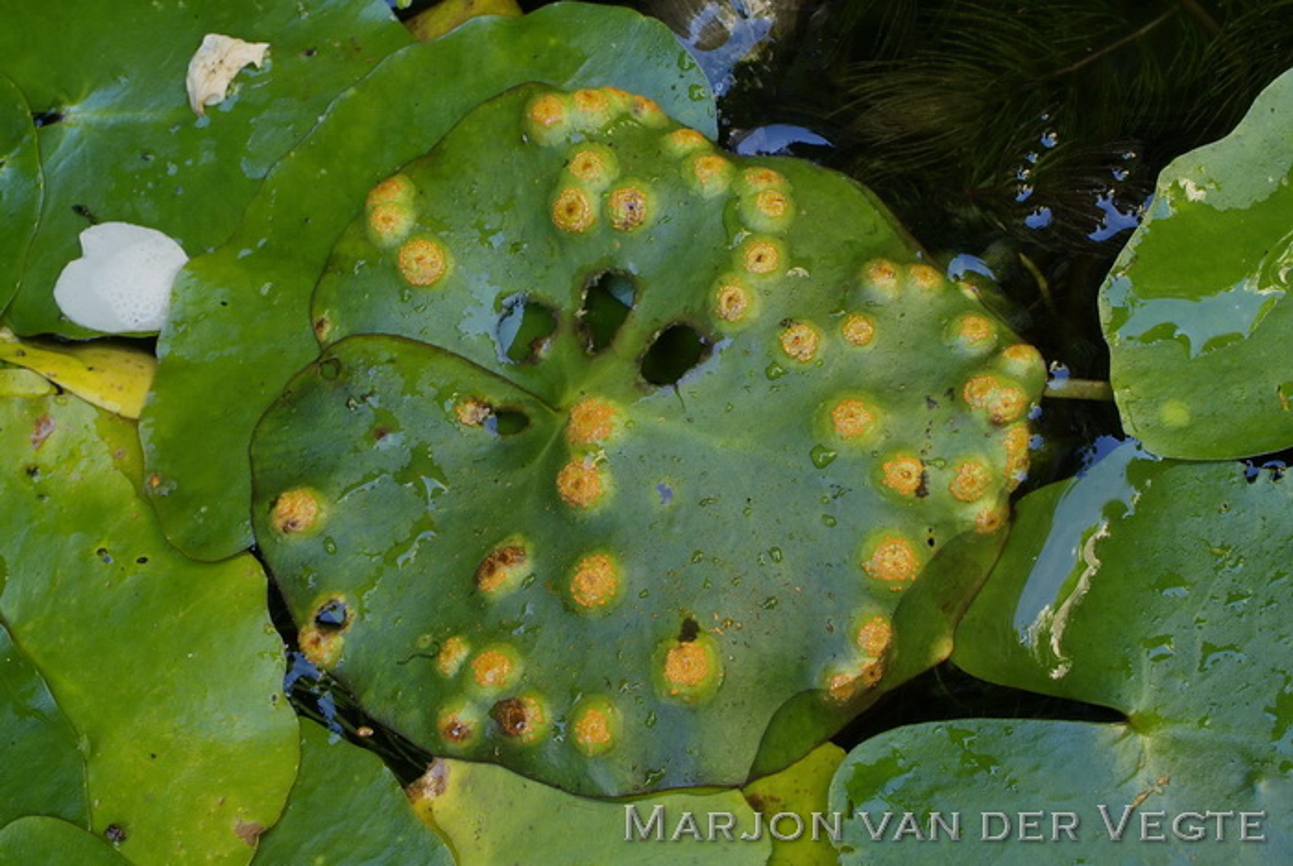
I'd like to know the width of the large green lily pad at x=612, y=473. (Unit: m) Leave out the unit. 0.079
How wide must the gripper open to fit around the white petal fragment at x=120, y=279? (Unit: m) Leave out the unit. 0.013
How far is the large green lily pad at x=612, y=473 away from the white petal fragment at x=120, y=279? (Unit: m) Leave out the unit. 0.058
